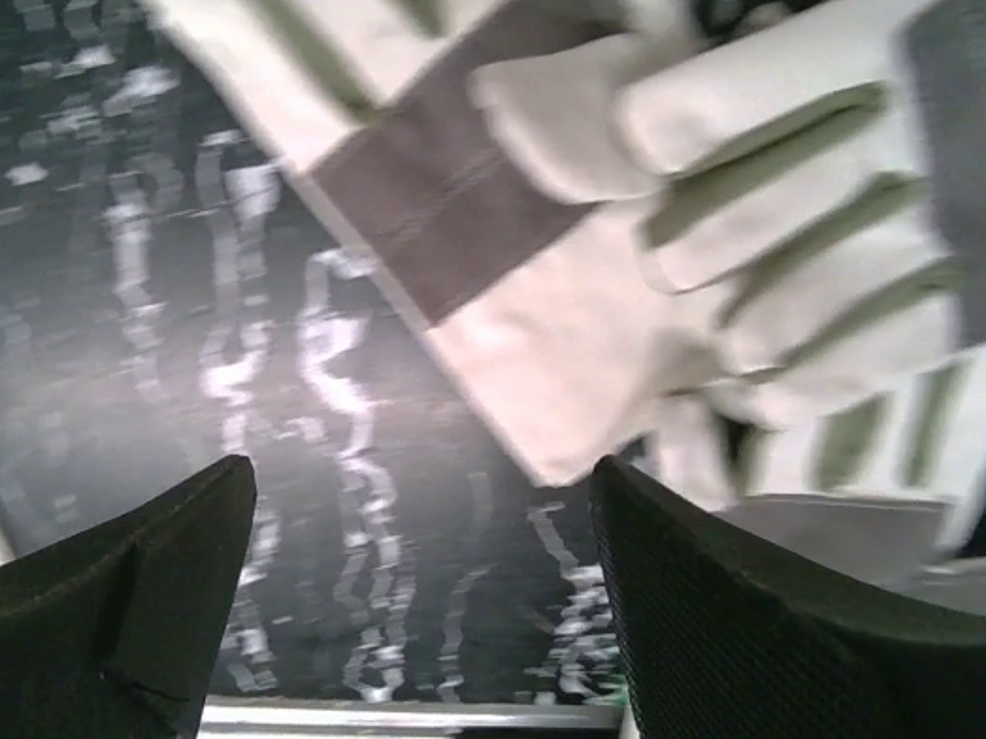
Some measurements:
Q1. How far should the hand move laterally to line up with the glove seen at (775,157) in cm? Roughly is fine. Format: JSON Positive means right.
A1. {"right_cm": 11}

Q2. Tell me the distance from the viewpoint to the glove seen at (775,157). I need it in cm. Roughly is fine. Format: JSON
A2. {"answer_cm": 23}

